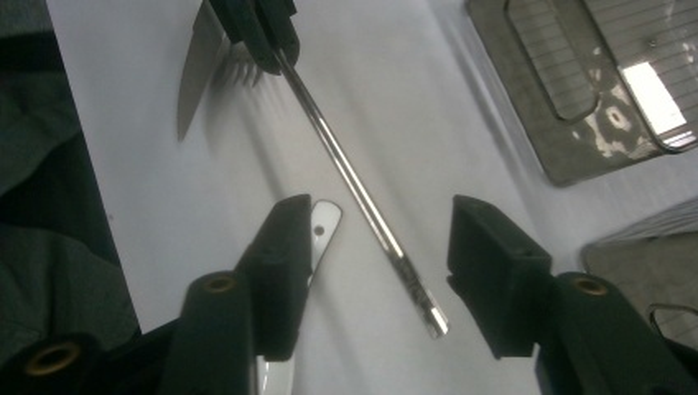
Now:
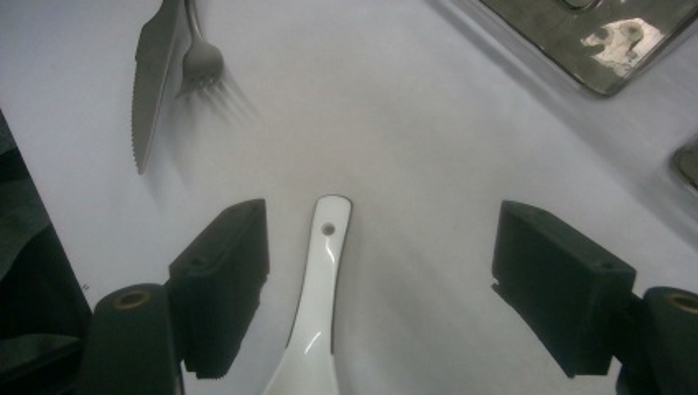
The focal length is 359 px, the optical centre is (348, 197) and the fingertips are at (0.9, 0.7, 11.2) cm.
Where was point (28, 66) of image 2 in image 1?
out of view
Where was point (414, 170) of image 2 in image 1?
[397, 198]
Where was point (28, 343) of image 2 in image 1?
[40, 235]
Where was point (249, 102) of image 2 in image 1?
[281, 98]
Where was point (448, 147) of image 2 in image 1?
[429, 188]
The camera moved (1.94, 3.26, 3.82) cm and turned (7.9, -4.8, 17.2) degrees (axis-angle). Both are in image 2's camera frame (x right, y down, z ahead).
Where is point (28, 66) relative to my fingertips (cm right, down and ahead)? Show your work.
In image 1: out of view, so can't triangulate
Depth ≈ 21.3 cm
Right of the camera = (x − centre x) × depth ÷ focal length = (28 − 348) × 21.3 ÷ 359 = -19.0 cm
Down from the camera = (y − centre y) × depth ÷ focal length = (66 − 197) × 21.3 ÷ 359 = -7.8 cm
Offset = (right, down, depth) − fingertips = (-19.0, -7.8, 21.3) − (0.9, 0.7, 11.2) = (-19.9, -8.5, 10.1) cm
Between the fingers? no
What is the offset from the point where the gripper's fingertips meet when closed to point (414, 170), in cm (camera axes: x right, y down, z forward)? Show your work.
In image 1: (397, 198)
Lens distortion: small
With the camera's turn undone = (397, 198) rotated by (-7.9, 4.8, -17.2) degrees = (434, 228)
Shift in y = 228 − 170 = 58 px
Pixels from centre = 228 − 197 = 31 px
Depth = (focal length × move down − pixels from centre × move ahead) ÷ shift = (359 × 3.26 − 31 × 3.82) ÷ 58 = (1170.34 − 118.42) ÷ 58 = 1051.92 ÷ 58 = 18.1 cm
Right of the camera = (x − centre x) × depth ÷ focal length = (414 − 348) × 18.1 ÷ 359 = 3.3 cm
Down from the camera = (y − centre y) × depth ÷ focal length = (170 − 197) × 18.1 ÷ 359 = -1.4 cm
Offset = (right, down, depth) − fingertips = (3.3, -1.4, 18.1) − (0.9, 0.7, 11.2) = (2.4, -2.1, 6.9) cm
Between the fingers? no
